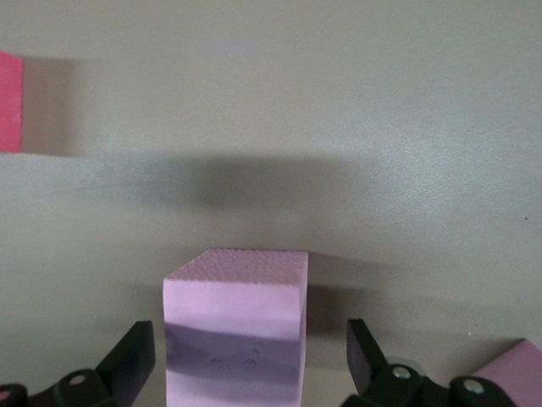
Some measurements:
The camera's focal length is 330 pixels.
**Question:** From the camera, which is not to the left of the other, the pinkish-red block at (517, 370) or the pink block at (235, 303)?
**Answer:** the pinkish-red block

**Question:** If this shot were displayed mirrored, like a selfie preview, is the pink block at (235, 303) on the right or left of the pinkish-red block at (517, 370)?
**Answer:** right

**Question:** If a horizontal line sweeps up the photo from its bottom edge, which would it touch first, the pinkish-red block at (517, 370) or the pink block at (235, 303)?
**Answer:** the pinkish-red block

